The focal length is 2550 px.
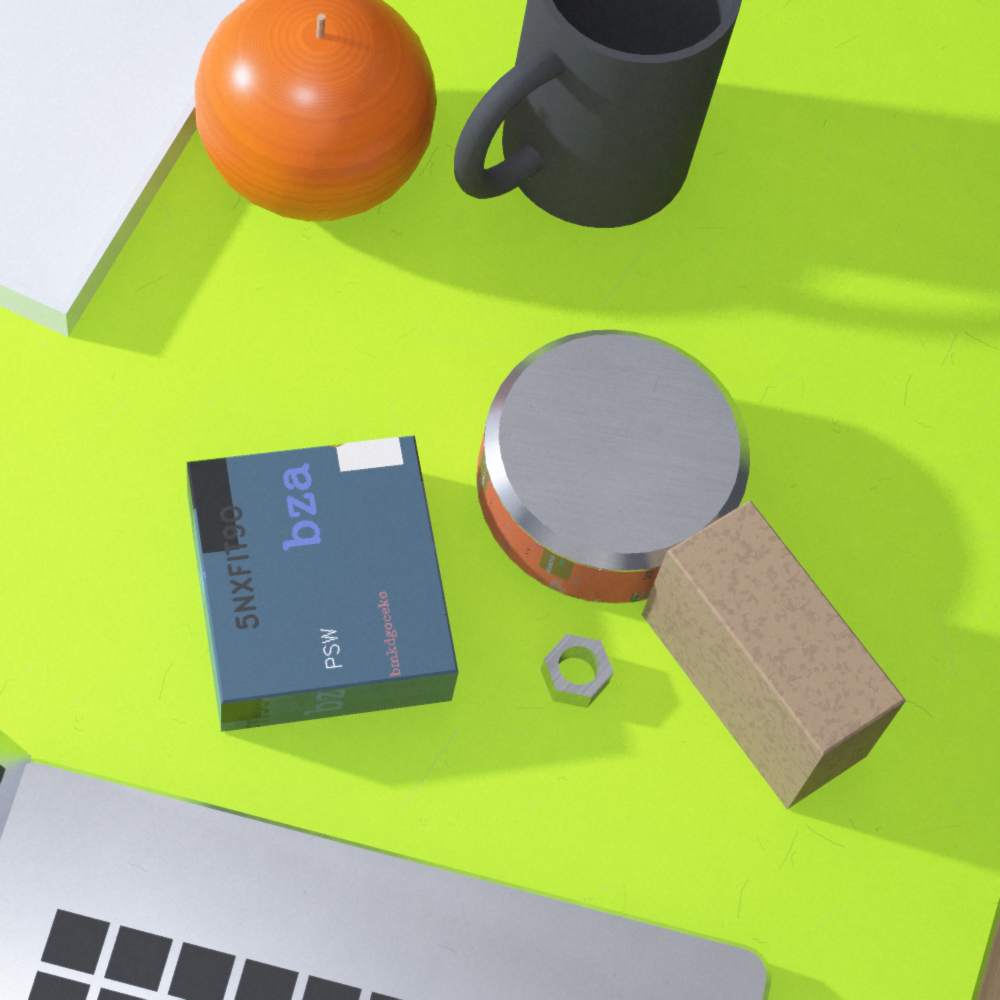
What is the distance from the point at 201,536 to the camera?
78.4cm

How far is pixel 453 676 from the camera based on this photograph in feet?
2.549

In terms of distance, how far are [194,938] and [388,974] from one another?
5.8 centimetres

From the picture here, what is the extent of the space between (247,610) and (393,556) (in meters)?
0.048

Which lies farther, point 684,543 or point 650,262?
point 650,262

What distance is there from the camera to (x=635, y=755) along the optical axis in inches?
31.36

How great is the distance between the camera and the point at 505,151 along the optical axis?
0.881 meters

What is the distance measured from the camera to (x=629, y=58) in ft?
2.584

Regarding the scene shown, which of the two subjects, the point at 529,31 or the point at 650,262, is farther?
the point at 650,262

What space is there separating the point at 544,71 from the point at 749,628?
18.7 centimetres

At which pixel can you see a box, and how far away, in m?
(770, 654), 0.759 m

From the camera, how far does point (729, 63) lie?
0.911 meters

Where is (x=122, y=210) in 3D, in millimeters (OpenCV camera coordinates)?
(-125, -96, 842)

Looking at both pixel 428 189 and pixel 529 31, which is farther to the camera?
pixel 428 189

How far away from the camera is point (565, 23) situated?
791mm

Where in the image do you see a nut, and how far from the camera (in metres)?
(583, 652), 0.803 metres

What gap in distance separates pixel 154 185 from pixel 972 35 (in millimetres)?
303

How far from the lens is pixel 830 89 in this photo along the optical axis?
2.989ft

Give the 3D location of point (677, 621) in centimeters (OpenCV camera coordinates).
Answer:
(5.5, 3.8, 79.2)
